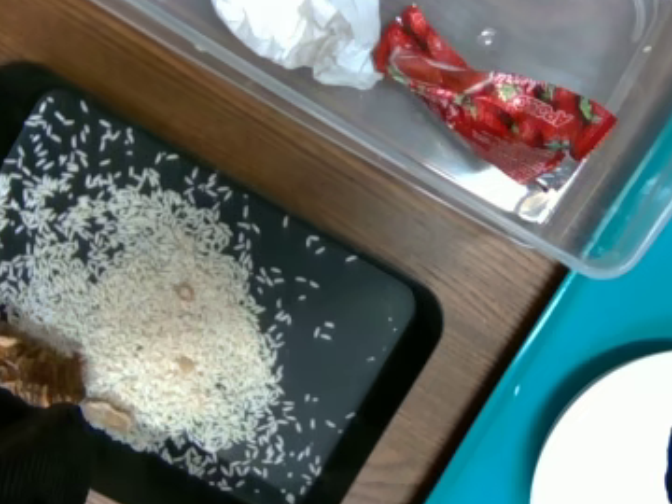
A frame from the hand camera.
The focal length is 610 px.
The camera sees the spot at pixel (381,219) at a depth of 35.8 cm.
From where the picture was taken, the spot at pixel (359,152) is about 35.3 cm away.
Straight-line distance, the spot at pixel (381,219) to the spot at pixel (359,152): 4.2 cm.
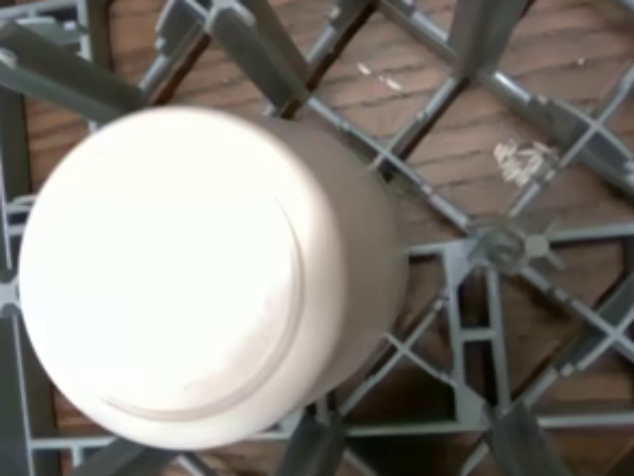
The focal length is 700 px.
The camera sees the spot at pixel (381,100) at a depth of 22.2 cm.
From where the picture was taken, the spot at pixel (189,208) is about 10.9 cm away.
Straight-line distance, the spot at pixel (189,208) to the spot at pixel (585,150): 12.8 cm.
